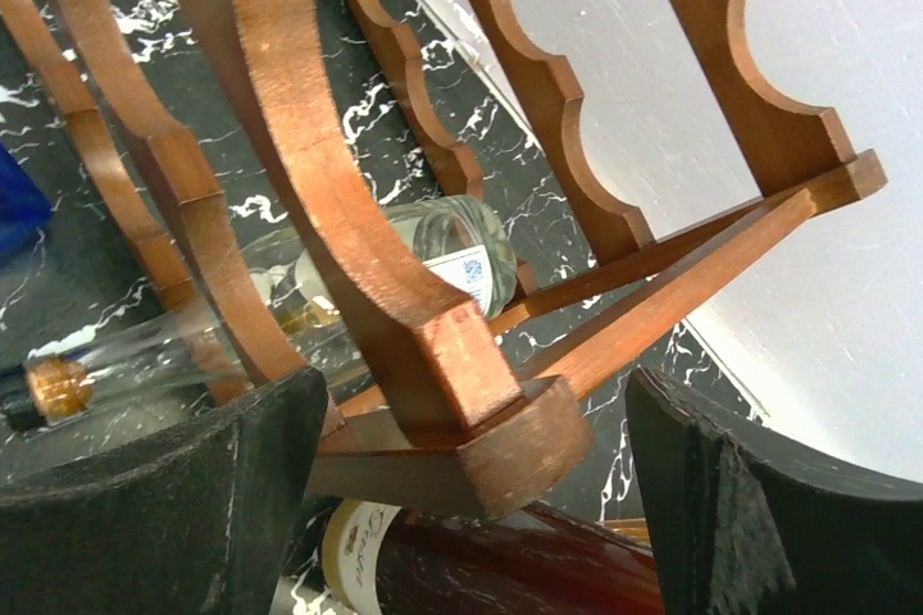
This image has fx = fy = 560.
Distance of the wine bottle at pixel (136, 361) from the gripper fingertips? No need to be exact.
The distance from the fingertips to the wine bottle at pixel (136, 361) is 19 centimeters.

